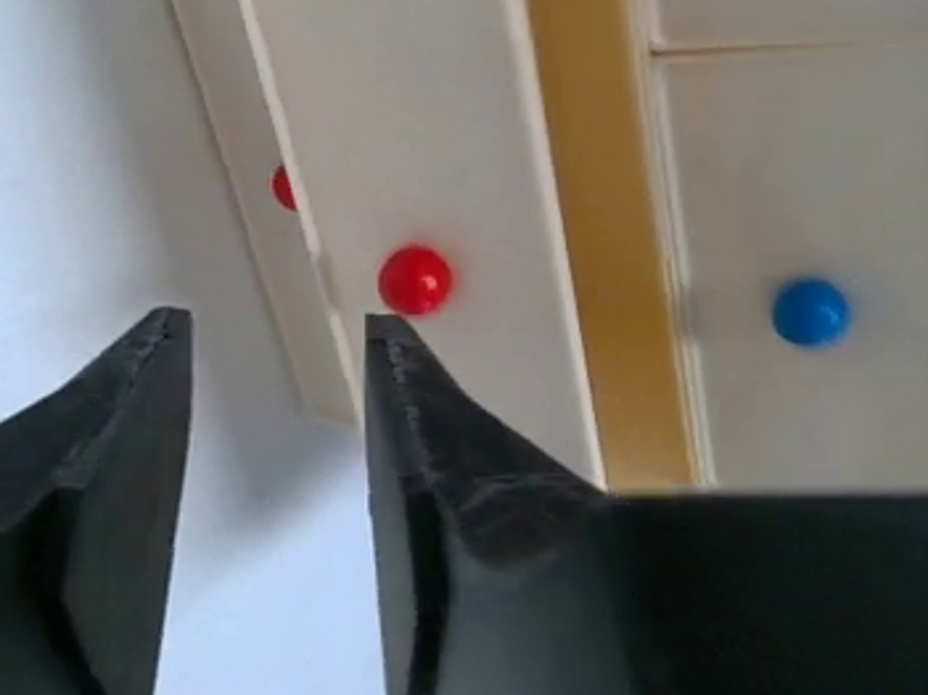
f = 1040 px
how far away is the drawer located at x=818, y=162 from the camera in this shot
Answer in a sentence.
I'd estimate 26.3 centimeters.
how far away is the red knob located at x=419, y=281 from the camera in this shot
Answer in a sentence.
I'd estimate 26.7 centimeters.
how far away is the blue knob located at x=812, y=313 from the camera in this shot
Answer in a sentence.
I'd estimate 27.4 centimeters.
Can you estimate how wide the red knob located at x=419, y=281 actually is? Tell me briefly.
About 1.9 centimeters across.
